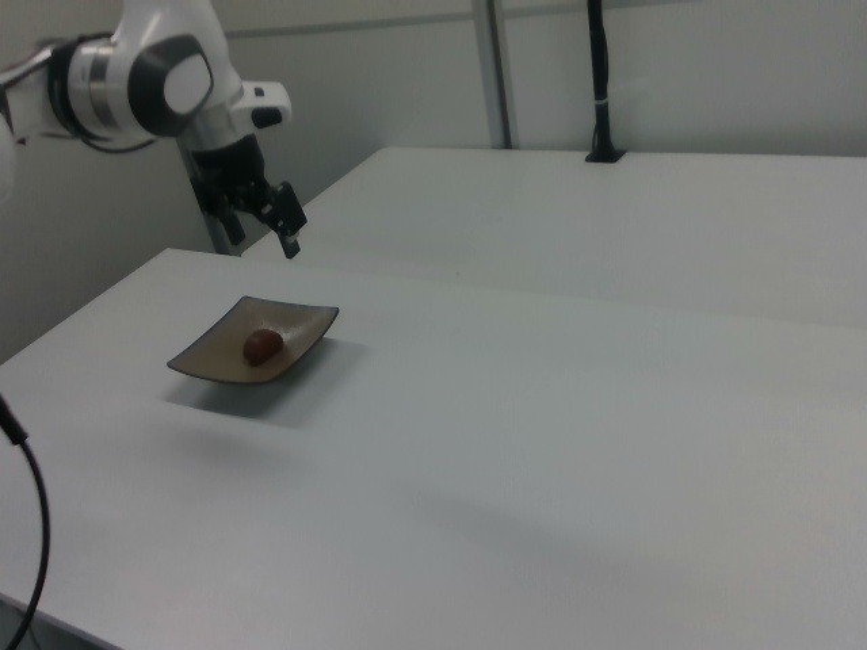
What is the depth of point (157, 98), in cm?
77.0
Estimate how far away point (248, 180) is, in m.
0.945
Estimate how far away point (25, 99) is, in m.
0.776
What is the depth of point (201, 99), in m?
0.815
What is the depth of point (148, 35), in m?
0.776
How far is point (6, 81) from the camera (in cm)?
75.7
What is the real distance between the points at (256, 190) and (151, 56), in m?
0.220
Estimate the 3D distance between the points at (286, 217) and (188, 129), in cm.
14.5
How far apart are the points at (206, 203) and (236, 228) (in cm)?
5.0
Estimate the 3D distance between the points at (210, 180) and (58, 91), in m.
0.195
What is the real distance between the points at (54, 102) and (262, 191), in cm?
24.2
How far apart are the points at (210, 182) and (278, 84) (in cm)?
13.5
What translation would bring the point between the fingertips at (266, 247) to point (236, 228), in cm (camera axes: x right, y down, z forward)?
-4.0, -2.5, 0.9
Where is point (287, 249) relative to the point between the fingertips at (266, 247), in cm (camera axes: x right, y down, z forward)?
3.4, 0.7, -3.8
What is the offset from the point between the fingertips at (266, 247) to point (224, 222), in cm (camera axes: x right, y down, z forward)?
-5.2, -3.0, -0.6
